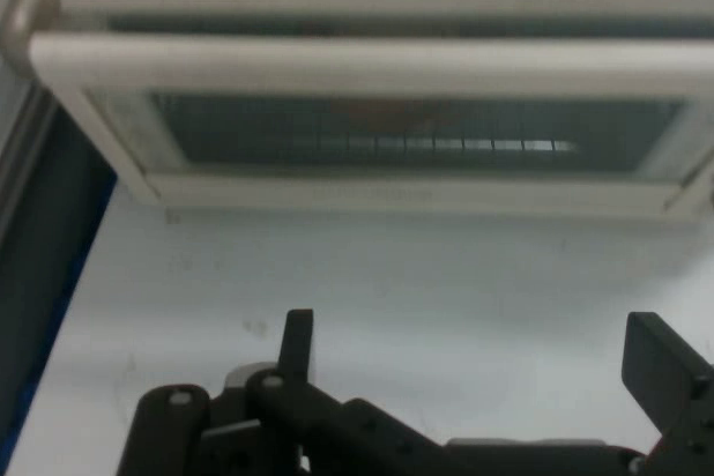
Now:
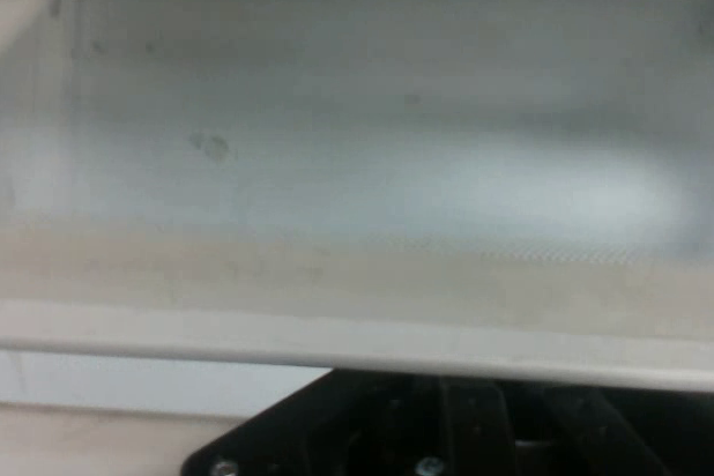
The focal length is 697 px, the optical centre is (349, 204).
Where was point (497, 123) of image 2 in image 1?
[434, 304]
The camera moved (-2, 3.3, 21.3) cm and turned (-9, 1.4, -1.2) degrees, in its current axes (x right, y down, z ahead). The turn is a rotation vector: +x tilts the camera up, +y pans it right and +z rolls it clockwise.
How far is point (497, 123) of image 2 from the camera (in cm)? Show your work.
In image 1: (434, 304)
Lens distortion: small
With the camera's turn undone = (434, 304) rotated by (9, -1.4, 1.2) degrees = (415, 195)
Shift in x = 415 - 497 = -82 px
Pixels from centre = 415 - 349 = 66 px
Depth = (focal length × move right - pixels from centre × move ahead) / shift = (697 × (-2) - 66 × 21.3) / (-82) = (-1394 - 1405.8) / (-82) = -2799.8 / (-82) = 34.1 cm
